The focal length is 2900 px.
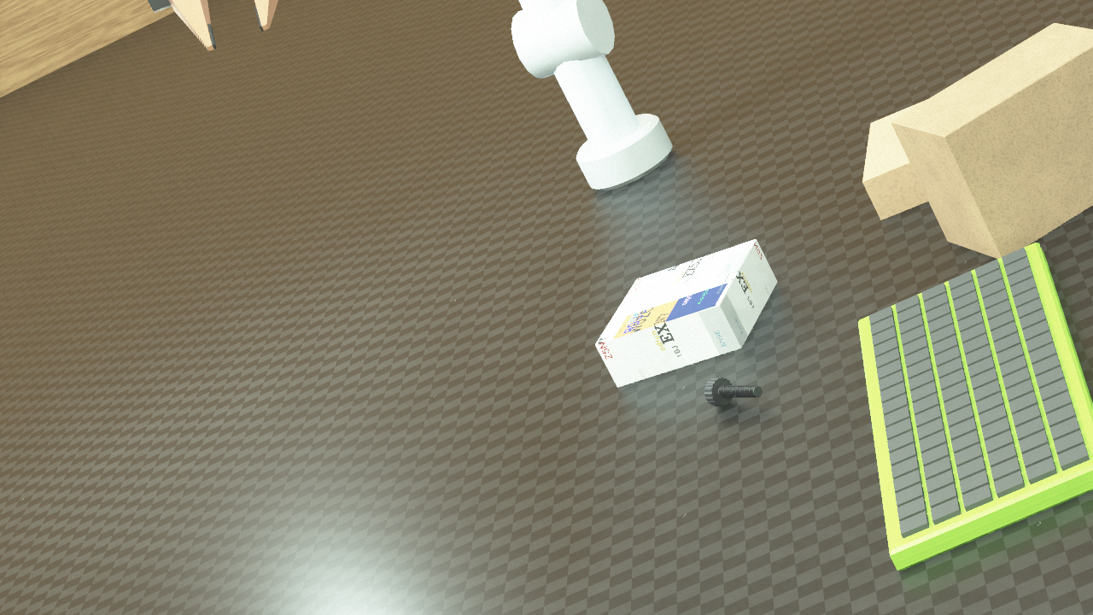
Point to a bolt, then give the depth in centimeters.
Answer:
[726,391], 193.7 centimeters

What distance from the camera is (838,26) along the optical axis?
2646 millimetres

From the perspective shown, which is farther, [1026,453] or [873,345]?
[873,345]

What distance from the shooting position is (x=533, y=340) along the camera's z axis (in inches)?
89.00

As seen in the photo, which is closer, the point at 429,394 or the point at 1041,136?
the point at 1041,136

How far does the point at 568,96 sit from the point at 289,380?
1.128 feet

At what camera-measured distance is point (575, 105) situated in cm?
251.4

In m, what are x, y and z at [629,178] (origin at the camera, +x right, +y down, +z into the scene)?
(0.072, -0.111, 2.511)

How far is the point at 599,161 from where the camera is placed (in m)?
2.511

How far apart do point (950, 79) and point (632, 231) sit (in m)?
0.287

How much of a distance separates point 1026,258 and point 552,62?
2.333ft

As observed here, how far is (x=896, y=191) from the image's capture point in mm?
2115

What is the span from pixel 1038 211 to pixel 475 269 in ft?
2.251

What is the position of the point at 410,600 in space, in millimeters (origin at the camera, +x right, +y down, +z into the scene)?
(-89, 192, 1905)

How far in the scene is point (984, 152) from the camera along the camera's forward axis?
1.923m

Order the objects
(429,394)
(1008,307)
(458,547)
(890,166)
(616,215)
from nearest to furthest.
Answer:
(1008,307), (458,547), (890,166), (429,394), (616,215)

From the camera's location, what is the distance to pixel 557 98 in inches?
114.11

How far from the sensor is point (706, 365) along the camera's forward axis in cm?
203.3

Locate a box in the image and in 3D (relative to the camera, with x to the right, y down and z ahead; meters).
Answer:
(687, 313), at (0.099, 0.004, 2.029)
